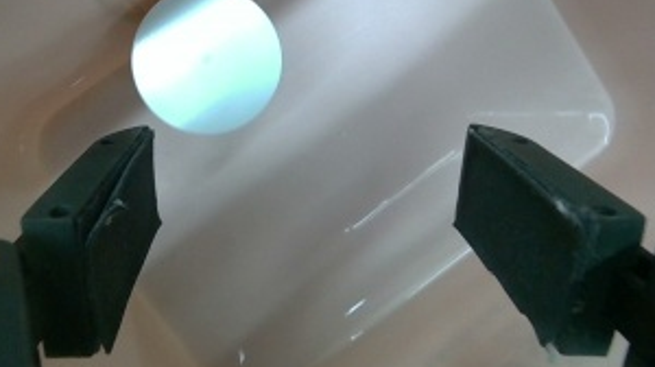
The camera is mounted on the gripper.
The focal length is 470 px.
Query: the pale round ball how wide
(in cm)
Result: 4.0
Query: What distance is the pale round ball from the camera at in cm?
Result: 12.8
